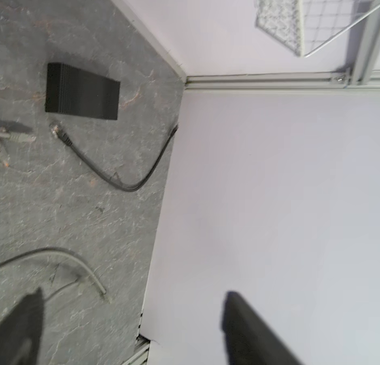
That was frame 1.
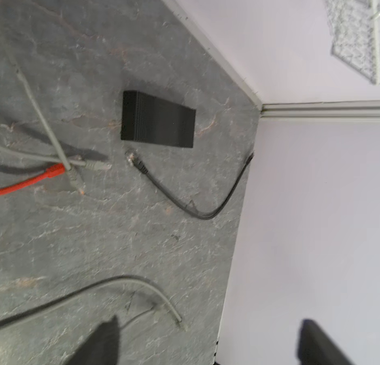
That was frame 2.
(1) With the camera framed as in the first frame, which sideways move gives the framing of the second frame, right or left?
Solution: left
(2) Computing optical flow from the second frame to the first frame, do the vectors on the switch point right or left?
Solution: left
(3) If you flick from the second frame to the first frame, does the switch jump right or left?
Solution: left
